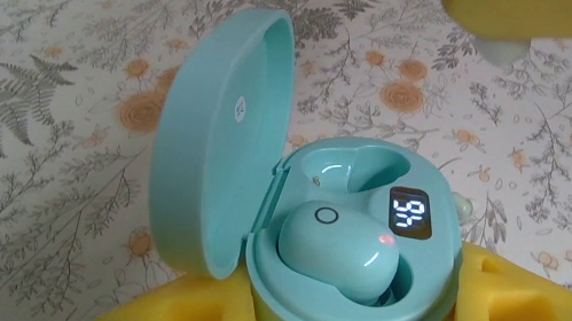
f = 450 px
[request] Comparing the tiny teal earbud with the dark display, which is smaller in real life?
[reply] The dark display.
[request] Does the dark display need to be pushed right or left to be horizontally centred in the photo?
[reply] Left.
[request] Compared to the teal charging case at pixel x=224, y=190, is the tiny teal earbud more to the left or to the right in this photo?
[reply] Right.
